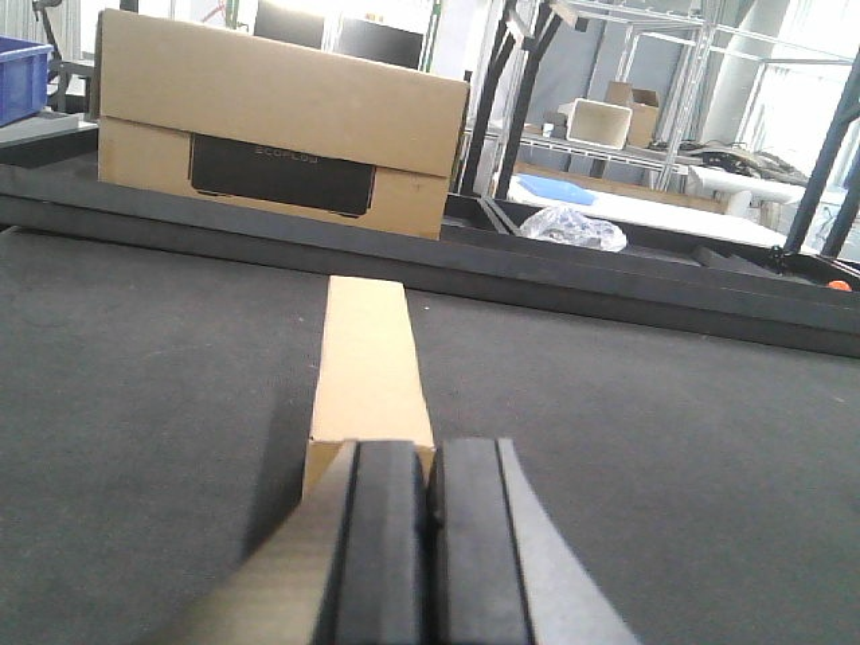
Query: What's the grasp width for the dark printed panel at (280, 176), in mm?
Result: About 73 mm.
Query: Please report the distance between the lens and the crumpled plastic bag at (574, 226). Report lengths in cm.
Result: About 179 cm.
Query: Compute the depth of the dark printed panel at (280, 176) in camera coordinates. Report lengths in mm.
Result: About 918 mm.
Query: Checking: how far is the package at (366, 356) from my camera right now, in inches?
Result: About 14 in.
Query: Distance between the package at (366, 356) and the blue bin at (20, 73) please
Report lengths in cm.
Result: About 162 cm.
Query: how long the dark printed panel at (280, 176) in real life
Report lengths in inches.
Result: About 10 in.
